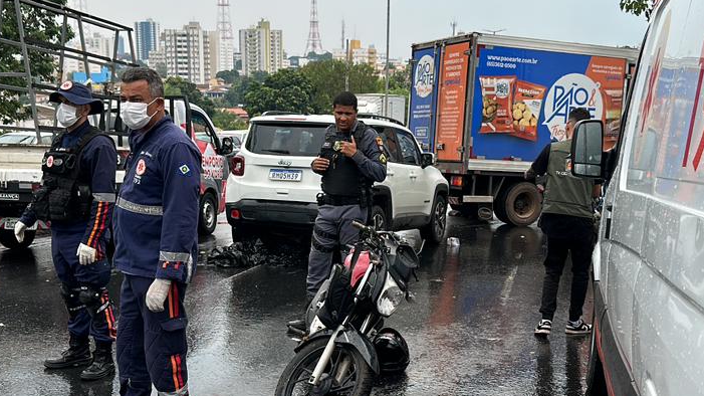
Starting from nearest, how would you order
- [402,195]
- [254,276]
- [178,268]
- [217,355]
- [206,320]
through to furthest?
[178,268] < [217,355] < [206,320] < [254,276] < [402,195]

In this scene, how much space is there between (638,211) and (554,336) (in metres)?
4.06

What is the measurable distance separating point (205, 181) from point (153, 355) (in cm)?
885

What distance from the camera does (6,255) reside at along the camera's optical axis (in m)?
10.5

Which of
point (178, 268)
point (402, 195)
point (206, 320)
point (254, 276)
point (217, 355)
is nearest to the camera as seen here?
point (178, 268)

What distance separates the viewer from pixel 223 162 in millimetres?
13614

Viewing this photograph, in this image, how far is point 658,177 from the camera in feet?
8.96

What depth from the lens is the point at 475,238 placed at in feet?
43.1

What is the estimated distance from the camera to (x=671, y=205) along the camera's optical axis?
236cm

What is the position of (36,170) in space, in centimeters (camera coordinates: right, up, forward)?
(-387, 34, 1016)

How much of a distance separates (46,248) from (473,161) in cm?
706

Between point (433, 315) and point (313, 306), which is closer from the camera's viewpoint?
point (313, 306)

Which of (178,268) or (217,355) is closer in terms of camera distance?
(178,268)

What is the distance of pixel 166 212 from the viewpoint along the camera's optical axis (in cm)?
404

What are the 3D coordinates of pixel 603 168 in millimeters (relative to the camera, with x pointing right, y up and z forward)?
(1374, 159, 4568)

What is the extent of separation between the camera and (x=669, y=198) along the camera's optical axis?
95.4 inches

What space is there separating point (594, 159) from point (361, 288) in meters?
1.44

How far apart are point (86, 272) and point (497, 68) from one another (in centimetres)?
1001

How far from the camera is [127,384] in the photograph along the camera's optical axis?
433 cm

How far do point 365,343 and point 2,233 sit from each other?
7.83 meters

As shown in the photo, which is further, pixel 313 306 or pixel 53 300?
pixel 53 300

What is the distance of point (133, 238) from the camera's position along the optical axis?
4.18m

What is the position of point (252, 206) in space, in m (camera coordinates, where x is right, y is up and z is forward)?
(-1.19, -0.11, 9.87)
